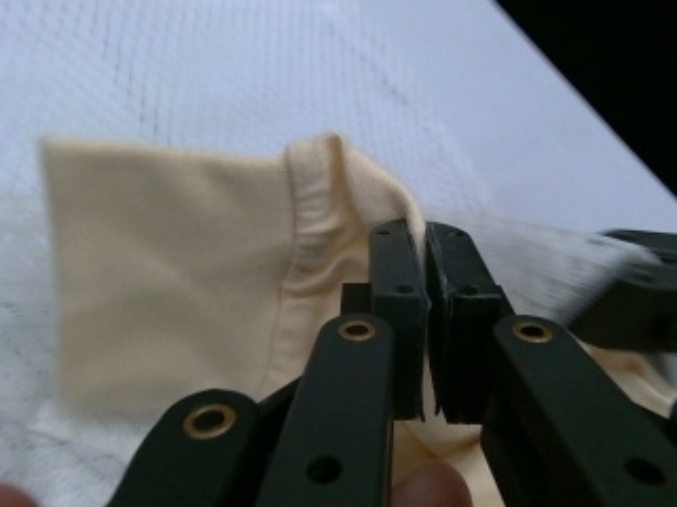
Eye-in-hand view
Of the cream-yellow cotton shirt near [176, 275] and pixel [409, 153], which one is farther from the camera?
=> pixel [409, 153]
What's the range from the camera to pixel [244, 170]?
=> 137 mm
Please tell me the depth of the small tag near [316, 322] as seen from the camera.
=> not found
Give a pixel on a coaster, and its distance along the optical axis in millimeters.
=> coaster not visible
